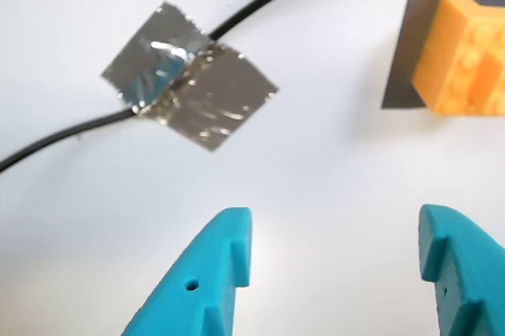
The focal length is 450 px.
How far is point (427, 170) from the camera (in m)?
0.171
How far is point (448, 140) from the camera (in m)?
0.163
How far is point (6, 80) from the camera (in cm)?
13.1
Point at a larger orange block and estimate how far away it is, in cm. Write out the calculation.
Pixel: (489, 63)
Opposite edges: (492, 114), (497, 7)
Apparent size = √((497 − 492)² + (114 − 7)²) = 107 px
True size ≈ 2.7 cm
Depth = focal length × true size ÷ apparent size = 450 × 2.7 ÷ 107 = 11.4 cm
